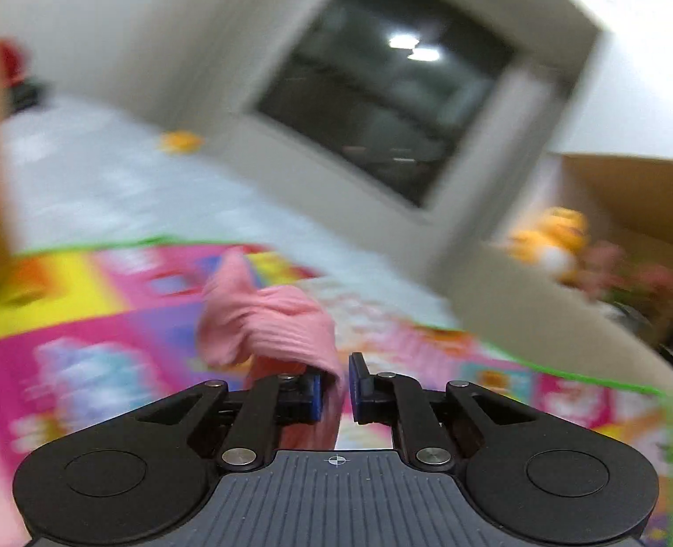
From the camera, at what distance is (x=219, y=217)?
69.0 centimetres

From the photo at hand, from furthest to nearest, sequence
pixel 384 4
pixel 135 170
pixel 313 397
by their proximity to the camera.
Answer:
1. pixel 384 4
2. pixel 135 170
3. pixel 313 397

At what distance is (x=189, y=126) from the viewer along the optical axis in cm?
185.0

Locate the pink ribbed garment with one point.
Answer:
(268,324)

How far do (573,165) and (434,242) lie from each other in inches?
43.34

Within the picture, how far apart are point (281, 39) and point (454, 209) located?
1618 mm

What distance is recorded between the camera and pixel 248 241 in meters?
0.663

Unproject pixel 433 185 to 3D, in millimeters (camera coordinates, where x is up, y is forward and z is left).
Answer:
(588, 2080, -645)

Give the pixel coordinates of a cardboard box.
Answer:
(634, 197)

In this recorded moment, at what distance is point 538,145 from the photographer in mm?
1738

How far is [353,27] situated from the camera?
5.900 ft

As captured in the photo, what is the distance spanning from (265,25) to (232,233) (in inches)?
71.60

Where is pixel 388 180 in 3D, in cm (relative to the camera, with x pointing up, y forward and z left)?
(62.0, 212.3, -34.8)

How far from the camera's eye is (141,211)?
1.667ft

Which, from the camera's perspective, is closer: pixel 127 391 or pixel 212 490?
pixel 212 490

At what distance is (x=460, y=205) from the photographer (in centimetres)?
202.0

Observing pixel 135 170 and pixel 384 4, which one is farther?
pixel 384 4

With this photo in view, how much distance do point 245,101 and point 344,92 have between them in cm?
65.7

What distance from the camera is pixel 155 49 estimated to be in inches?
52.82
